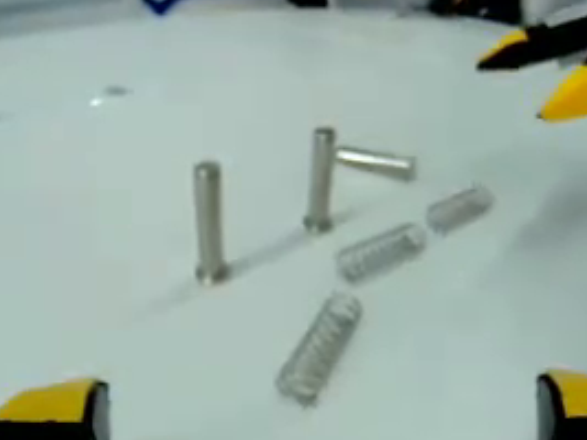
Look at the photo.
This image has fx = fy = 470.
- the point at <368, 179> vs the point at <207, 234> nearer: the point at <207, 234>
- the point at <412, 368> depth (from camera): 18.0 cm
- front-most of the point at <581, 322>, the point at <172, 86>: the point at <581, 322>
